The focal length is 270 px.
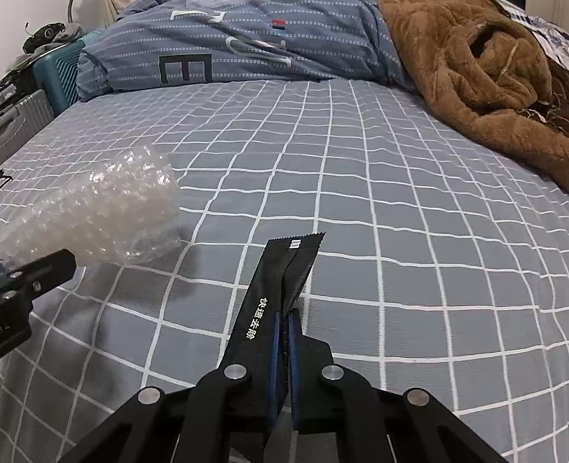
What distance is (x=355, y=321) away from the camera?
0.533 ft

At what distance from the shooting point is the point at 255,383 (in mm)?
71

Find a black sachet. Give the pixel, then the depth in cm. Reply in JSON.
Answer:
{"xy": [275, 291], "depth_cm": 12.3}

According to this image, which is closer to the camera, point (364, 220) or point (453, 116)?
point (364, 220)

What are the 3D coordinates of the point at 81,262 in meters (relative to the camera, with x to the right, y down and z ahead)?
(-0.122, 0.016, 0.130)

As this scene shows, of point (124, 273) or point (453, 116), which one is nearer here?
point (124, 273)

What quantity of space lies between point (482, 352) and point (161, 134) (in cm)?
47.4

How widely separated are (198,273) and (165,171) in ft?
0.29

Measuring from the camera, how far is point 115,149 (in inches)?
14.23

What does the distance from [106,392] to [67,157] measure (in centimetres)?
44.6

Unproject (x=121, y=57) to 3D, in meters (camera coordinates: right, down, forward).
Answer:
(-0.465, -0.511, 0.566)

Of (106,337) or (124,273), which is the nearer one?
(106,337)

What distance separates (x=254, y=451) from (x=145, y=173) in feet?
0.46

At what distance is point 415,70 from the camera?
0.47 meters

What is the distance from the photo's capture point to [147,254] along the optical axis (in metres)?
0.14

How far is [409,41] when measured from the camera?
45.2 cm

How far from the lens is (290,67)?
0.57 metres

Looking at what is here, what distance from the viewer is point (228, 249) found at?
0.686ft
